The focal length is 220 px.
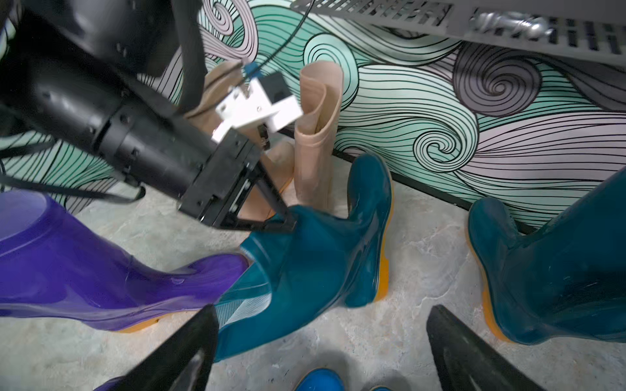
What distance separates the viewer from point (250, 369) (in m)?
0.34

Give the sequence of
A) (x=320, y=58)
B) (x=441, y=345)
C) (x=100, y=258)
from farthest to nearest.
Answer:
1. (x=320, y=58)
2. (x=100, y=258)
3. (x=441, y=345)

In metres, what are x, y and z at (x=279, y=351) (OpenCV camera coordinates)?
(-0.063, 0.238, 0.353)

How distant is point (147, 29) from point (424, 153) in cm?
50.3

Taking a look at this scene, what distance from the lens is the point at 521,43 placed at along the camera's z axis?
19.5 cm

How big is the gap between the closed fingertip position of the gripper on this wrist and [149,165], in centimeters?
14.5

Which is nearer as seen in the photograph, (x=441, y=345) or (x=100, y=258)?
(x=441, y=345)

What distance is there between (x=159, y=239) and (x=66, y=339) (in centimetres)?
19.0

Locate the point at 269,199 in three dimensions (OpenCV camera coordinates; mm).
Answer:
(-47, 6, 212)

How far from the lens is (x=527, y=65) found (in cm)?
31.6

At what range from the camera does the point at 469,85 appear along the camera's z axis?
0.37 m

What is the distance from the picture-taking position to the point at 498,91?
35.4cm

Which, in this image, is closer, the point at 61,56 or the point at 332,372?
the point at 61,56

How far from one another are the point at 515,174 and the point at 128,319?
2.301ft

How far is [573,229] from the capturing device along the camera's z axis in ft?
0.81

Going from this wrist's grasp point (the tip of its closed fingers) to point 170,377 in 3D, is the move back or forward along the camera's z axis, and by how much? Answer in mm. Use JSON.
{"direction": "back", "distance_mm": 23}

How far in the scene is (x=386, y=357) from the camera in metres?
0.35

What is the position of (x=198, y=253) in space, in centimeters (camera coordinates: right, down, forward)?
(-24.8, 11.5, 45.3)

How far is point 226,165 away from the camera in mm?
152

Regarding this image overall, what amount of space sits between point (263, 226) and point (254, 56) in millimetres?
530

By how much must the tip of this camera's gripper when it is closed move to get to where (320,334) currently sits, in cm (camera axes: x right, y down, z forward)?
(0.2, 16.8, 27.0)

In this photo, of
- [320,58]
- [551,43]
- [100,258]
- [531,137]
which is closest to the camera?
[551,43]

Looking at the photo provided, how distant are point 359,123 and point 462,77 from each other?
0.22 m

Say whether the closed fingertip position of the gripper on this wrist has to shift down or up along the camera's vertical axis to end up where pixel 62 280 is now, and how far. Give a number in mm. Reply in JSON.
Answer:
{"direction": "down", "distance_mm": 31}

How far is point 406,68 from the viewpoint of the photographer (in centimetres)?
40.4

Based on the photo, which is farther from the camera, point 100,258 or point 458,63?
point 458,63

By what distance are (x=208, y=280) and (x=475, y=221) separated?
1.650ft
